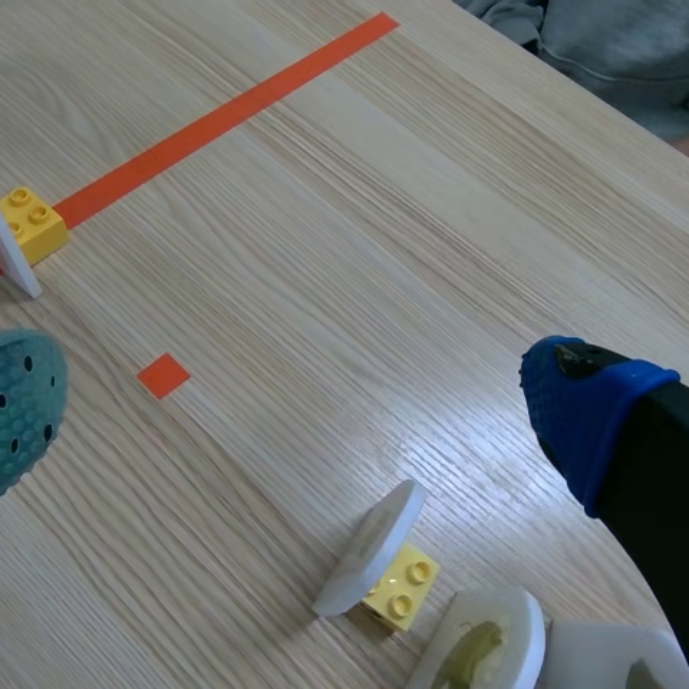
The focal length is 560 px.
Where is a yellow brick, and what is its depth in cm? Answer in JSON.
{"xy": [398, 587], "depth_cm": 24.2}
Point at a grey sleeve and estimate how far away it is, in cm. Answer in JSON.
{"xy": [639, 56], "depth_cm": 58.8}
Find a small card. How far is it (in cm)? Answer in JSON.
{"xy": [369, 564], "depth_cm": 18.6}
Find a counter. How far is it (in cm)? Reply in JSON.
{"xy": [352, 259], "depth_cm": 34.0}
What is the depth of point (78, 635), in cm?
23.4
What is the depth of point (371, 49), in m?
0.430
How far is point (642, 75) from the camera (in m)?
0.602
